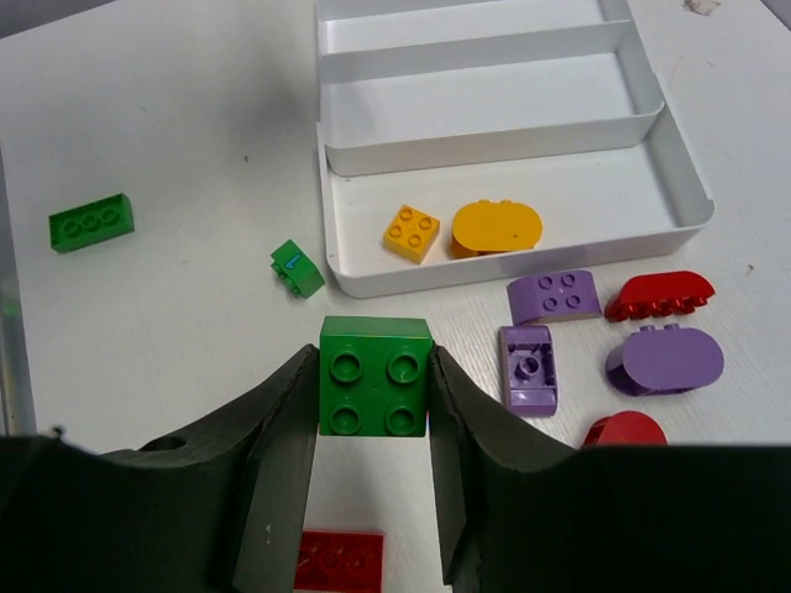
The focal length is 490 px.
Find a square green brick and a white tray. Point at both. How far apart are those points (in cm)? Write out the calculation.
Square green brick: pixel (294, 268), depth ≈ 34.4 cm
White tray: pixel (440, 89), depth ≈ 42.5 cm
Difference in the image plane ≈ 19.8 cm
Depth difference = 42.5 - 34.4 = 8.1 cm
Distance = √(difference in the image plane² + depth difference²) = √(19.8² + 8.1²) = 21.4 cm
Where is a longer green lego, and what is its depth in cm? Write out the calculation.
Pixel: (105, 219)
Edge pixels: (51, 236), (131, 211)
Span in pixels = √((131 - 51)² + (236 - 211)²) = 84 px
Actual span ≈ 6.9 cm
Distance = focal length · actual span / span in pixels = 490 · 6.9 / 84 = 40.2 cm
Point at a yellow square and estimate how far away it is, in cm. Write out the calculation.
Pixel: (410, 235)
Edge pixels: (400, 255), (421, 213)
Span in pixels = √((421 - 400)² + (255 - 213)²) = 47 px
Actual span ≈ 3.5 cm
Distance = focal length · actual span / span in pixels = 490 · 3.5 / 47 = 36.5 cm
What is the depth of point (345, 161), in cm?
38.1
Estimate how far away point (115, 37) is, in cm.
48.0
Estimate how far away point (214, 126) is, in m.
0.432
